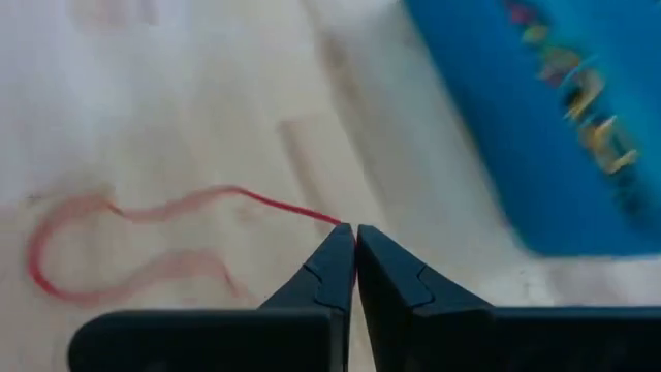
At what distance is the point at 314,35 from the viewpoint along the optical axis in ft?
0.759

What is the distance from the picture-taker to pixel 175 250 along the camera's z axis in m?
0.157

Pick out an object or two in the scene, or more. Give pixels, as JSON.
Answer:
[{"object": "red rubber band", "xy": [147, 214]}]

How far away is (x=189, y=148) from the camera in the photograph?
6.96 inches

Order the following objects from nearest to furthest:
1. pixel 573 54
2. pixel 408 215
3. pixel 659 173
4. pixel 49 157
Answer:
1. pixel 49 157
2. pixel 408 215
3. pixel 659 173
4. pixel 573 54

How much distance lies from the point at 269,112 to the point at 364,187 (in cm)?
7.1

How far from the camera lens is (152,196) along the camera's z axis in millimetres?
163

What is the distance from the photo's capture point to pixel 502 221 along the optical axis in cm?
22.1

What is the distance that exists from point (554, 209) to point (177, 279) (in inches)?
8.02

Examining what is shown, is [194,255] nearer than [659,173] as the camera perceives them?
Yes

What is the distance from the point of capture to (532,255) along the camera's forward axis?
0.218 meters

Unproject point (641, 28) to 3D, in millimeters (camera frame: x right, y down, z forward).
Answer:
(259, -128, 276)

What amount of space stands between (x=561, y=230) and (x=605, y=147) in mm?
132

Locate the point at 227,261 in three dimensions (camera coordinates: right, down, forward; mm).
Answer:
(-48, 37, 162)

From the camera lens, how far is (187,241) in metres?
0.160

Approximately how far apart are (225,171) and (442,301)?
0.142 meters

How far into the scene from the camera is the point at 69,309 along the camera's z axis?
13.7 centimetres

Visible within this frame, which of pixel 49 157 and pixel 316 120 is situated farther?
pixel 316 120
